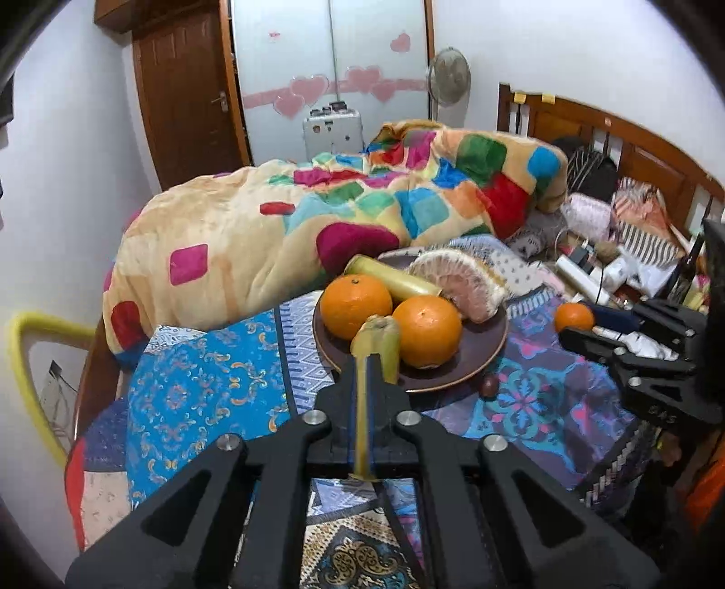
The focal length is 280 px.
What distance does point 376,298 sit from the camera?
0.243 m

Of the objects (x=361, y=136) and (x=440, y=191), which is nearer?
(x=440, y=191)

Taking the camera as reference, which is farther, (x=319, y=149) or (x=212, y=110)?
(x=212, y=110)

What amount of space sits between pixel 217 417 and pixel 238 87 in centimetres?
201.4

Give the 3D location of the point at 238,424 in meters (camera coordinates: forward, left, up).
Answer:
(0.205, 0.109, -0.115)

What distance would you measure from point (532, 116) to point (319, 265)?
149.2 cm

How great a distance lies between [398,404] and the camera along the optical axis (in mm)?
95

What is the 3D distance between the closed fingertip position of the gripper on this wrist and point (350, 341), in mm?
128

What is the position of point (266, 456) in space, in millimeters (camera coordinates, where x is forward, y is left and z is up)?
(68, 29, -48)

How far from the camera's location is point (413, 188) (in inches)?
25.31

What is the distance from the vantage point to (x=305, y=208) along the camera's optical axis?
52.1 centimetres

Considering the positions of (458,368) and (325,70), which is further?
(325,70)

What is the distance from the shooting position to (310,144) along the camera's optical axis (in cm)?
151.1

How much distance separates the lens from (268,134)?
5.440 ft

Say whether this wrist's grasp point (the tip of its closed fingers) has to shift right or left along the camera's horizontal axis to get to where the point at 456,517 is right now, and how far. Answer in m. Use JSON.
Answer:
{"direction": "right", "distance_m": 0.021}

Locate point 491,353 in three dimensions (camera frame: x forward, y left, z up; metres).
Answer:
(0.217, -0.109, -0.052)

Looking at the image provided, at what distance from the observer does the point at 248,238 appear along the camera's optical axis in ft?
1.644

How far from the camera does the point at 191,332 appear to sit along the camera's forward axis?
36.7 centimetres

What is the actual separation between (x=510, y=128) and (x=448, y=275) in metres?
1.624

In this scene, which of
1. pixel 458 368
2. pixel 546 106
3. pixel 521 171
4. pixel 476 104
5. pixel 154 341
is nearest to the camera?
pixel 458 368

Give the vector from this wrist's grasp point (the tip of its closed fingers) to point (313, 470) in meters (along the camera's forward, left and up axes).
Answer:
(-0.063, 0.014, -0.017)

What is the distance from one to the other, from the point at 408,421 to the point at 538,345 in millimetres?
228

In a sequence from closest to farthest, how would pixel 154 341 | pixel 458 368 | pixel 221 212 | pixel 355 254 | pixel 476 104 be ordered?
pixel 458 368 < pixel 154 341 < pixel 355 254 < pixel 221 212 < pixel 476 104

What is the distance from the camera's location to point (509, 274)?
318 mm

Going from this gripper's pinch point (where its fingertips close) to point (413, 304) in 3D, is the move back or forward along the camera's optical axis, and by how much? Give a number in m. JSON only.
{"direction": "forward", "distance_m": 0.097}

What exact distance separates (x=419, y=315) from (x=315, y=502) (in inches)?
6.53

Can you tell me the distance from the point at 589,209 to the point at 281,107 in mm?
1891
